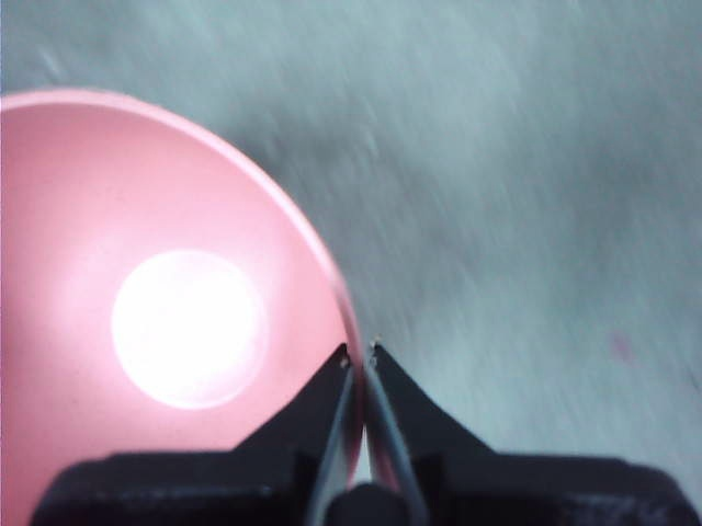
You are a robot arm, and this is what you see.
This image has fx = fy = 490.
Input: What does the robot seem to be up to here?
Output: It seems to be gripping a round, bowl-like object by its rim, perhaps to pick it up or put it down.
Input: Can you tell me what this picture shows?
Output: It shows a blurry close-up of a pink, bowl-like object with a bright white circle inside it, its edge between the jaws of a dark gripper, above a mottled grey-green surface.
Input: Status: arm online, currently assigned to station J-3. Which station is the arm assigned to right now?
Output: The arm is assigned to station J-3.
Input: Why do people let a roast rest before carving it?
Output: Resting lets the juices settle back into the meat, so less runs out when it is cut.
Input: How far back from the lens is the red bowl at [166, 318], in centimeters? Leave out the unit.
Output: 18.4
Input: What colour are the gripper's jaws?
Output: The gripper's jaws look black.
